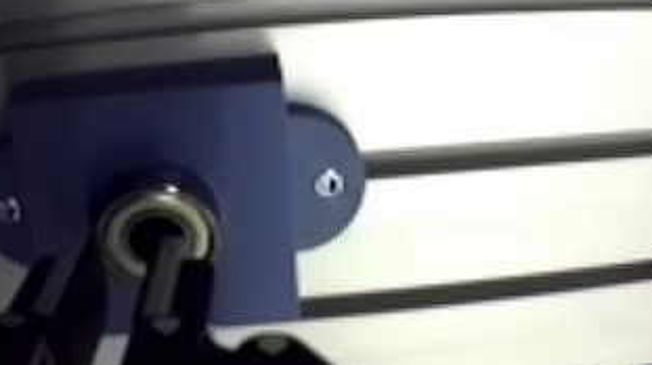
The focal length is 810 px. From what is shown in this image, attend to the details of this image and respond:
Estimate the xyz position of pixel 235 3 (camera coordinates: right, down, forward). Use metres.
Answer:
(-0.025, -0.051, 0.224)

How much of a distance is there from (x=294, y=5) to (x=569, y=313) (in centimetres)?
14.7

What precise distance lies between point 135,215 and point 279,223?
40mm

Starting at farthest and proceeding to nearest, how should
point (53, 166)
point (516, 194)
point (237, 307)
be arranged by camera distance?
point (516, 194)
point (237, 307)
point (53, 166)

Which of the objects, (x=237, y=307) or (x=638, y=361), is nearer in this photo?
(x=237, y=307)

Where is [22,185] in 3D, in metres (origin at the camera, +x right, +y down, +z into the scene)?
(-0.083, 0.001, 0.209)

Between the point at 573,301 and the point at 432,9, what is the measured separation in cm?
11.8

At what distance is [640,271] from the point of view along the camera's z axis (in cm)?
27.8

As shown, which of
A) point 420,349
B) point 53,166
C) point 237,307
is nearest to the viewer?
point 53,166

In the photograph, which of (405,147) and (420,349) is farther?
(420,349)

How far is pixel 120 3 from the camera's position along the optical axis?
0.215 m

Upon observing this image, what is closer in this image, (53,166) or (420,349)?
(53,166)

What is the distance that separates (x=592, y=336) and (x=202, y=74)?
0.569ft

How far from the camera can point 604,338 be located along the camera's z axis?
285mm

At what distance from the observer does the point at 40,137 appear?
0.205m

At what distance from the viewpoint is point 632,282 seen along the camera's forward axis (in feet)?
0.906

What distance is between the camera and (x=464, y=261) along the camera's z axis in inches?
10.37

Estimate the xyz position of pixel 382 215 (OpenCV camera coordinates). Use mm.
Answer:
(18, 10, 253)

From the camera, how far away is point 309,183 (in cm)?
23.3

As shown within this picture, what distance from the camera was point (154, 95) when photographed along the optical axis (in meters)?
0.204

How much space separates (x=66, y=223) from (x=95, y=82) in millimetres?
40

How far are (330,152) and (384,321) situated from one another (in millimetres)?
71

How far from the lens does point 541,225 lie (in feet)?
0.856
